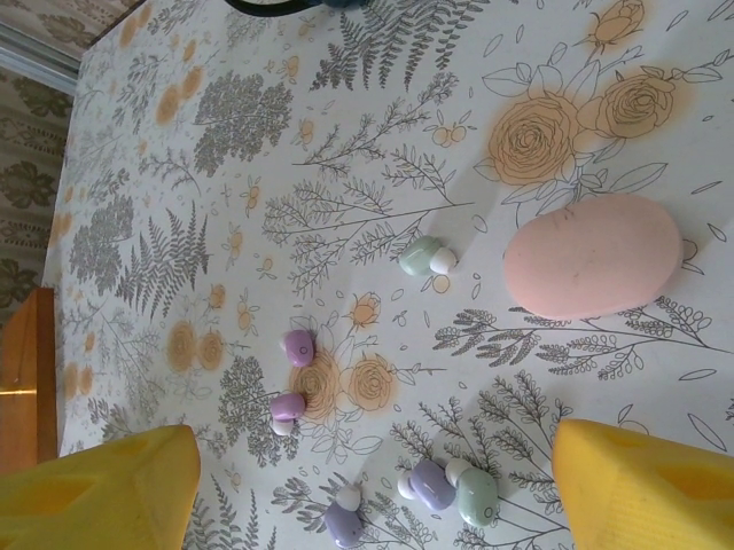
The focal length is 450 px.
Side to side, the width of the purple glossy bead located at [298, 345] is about 1.6cm.
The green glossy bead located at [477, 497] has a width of 1.7cm.
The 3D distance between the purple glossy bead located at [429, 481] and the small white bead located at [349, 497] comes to 5.2cm.
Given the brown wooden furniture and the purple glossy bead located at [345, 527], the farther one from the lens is the brown wooden furniture.
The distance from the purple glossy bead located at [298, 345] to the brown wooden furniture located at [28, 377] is 43.1cm.
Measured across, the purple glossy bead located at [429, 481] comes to 1.4cm.
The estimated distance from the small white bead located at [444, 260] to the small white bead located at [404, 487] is 10.6cm.
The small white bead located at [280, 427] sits 25.7cm from the camera.
